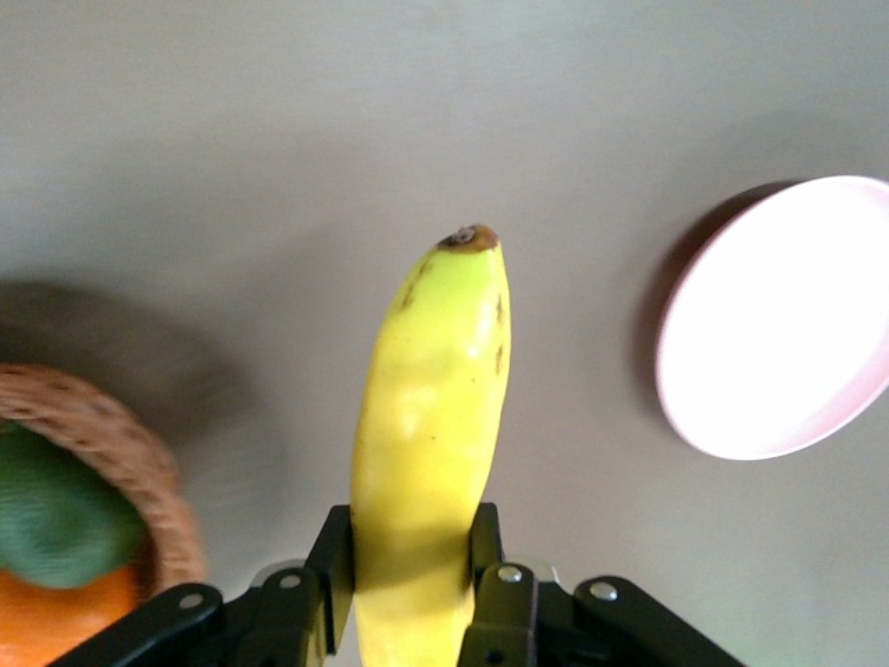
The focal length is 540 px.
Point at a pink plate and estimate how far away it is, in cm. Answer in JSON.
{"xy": [773, 341], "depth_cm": 36.4}
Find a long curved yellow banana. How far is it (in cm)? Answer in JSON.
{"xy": [439, 367], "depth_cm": 12.6}
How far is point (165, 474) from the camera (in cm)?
27.3
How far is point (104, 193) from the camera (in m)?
0.259
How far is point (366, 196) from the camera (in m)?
0.284
